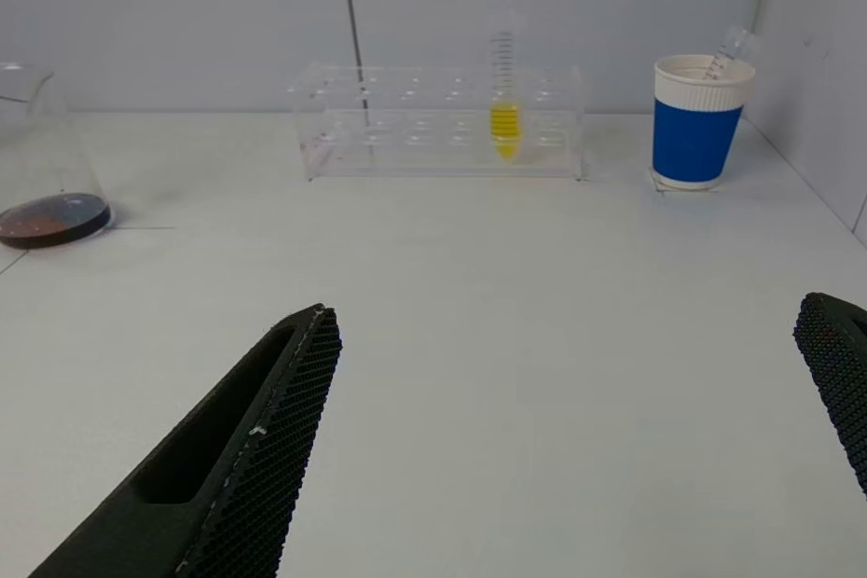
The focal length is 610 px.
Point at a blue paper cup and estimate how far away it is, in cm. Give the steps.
Location: (700, 103)
Edge pixels: (701, 189), (705, 55)
Span in the image = √((705 − 701)² + (189 − 55)²) = 134 px
True span ≈ 10.9 cm
Distance from the camera = focal length × true span ÷ span in the image = 610 × 10.9 ÷ 134 = 49.6 cm
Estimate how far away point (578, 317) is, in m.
0.366
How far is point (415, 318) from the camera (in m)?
0.362
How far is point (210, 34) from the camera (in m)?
0.607
